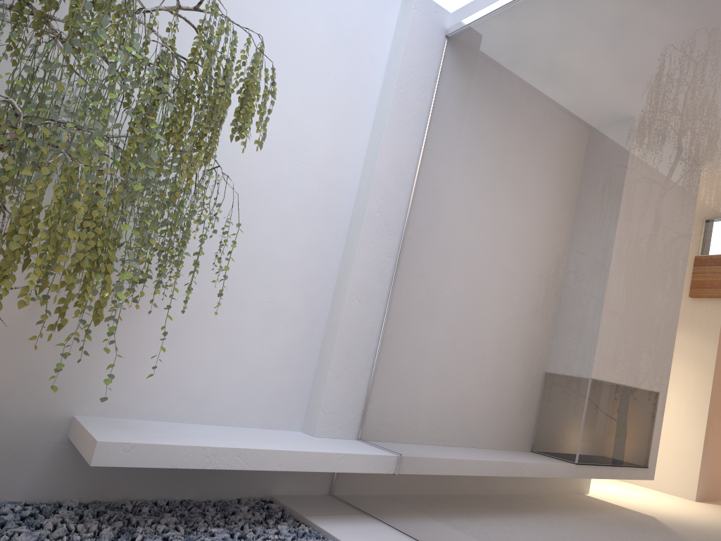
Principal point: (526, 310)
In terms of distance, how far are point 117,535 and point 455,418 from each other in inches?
61.5

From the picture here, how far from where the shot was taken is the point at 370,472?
327 cm

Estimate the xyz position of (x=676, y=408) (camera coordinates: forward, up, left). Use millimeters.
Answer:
(2218, -368, -566)

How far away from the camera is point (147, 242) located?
2442 millimetres

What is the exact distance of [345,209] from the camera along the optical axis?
3837mm

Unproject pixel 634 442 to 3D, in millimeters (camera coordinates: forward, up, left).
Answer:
(2312, -516, -430)

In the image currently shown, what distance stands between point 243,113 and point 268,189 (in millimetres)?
1269

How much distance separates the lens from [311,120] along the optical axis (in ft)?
12.0

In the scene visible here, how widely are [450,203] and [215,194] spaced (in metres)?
1.31

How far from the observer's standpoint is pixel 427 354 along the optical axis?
3427 mm

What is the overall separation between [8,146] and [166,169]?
105cm

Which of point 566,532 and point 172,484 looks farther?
point 172,484

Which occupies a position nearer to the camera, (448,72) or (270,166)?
(270,166)

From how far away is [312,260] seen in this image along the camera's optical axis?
370cm

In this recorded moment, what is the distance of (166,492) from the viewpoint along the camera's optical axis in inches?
125

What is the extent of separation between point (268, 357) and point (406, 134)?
1659 millimetres

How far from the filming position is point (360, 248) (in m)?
3.72

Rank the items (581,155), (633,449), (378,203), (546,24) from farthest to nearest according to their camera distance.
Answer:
(378,203) > (546,24) > (581,155) > (633,449)

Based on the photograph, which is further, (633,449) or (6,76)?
(6,76)

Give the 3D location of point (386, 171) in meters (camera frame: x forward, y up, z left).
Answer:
(3.83, 0.90, 0.92)

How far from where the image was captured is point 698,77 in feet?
8.17

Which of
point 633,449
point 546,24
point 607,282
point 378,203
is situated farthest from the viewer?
point 378,203

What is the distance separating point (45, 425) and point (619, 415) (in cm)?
271
